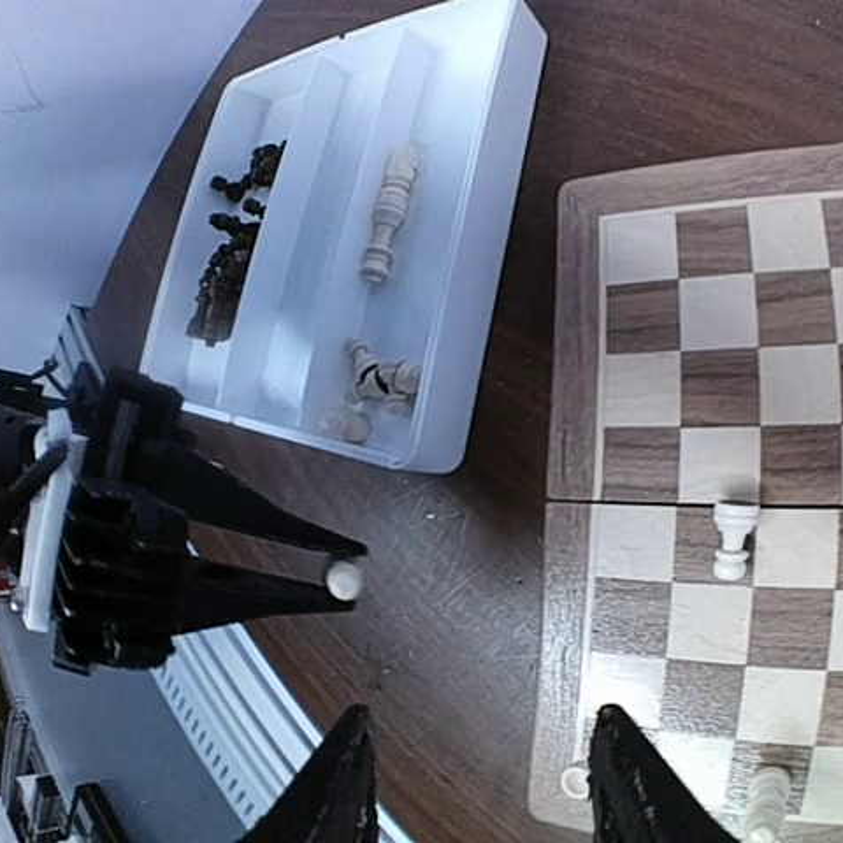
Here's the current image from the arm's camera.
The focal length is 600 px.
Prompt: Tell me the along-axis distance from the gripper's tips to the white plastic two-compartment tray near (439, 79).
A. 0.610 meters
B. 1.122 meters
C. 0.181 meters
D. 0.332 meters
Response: D

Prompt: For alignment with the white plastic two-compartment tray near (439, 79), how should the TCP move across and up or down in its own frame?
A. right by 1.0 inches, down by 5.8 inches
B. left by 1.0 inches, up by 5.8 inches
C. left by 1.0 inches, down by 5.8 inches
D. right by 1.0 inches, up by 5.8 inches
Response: B

